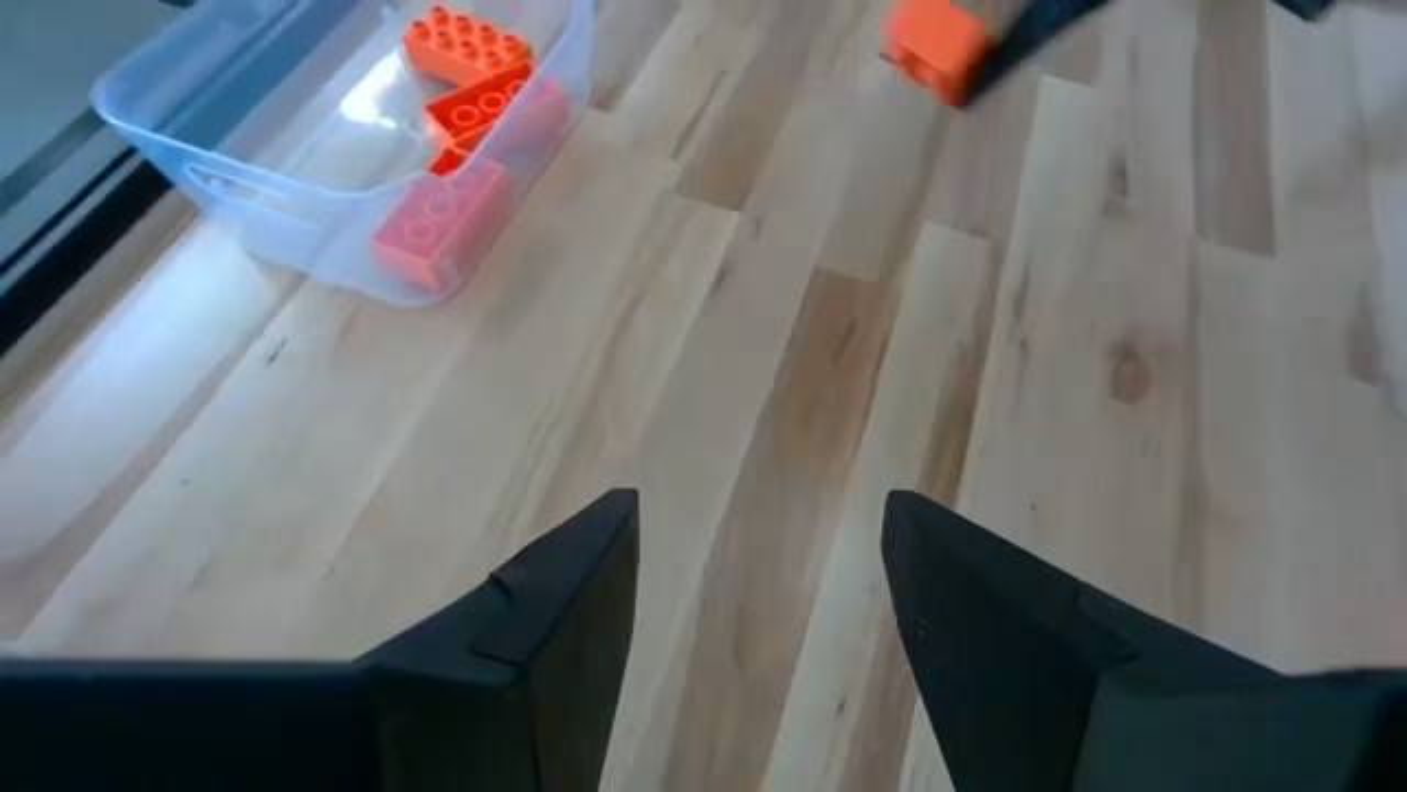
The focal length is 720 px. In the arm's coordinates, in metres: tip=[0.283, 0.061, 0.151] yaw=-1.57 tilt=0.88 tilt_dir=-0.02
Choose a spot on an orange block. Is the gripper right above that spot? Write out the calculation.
Orange block: at (462, 47)
Going straight down, the gripper lands at: (726, 690)
Gap right in the picture ≈ -0.137 m
Gap up in the picture ≈ 0.312 m
Picture right, in the arm's axes = (cos(yaw), sin(yaw)) = (cos(-1.57), sin(-1.57)) = (0.001, -1.000)
Picture up, in the arm's axes = (-sin(yaw), cos(yaw)) = (1.000, 0.001)
Move = gap right × picture right + gap up × picture up = -0.137 × (0.001, -1.000) + 0.312 × (1.000, 0.001) = (0.312, 0.137) m
Goal = tip + move = (0.283, 0.061) + (0.312, 0.137) = (0.595, 0.198) m
Distance to move = √(0.312² + 0.137²) = 0.341 m
Lined up (within 0.02 m)? 0.341 ≥ 0.02, so no
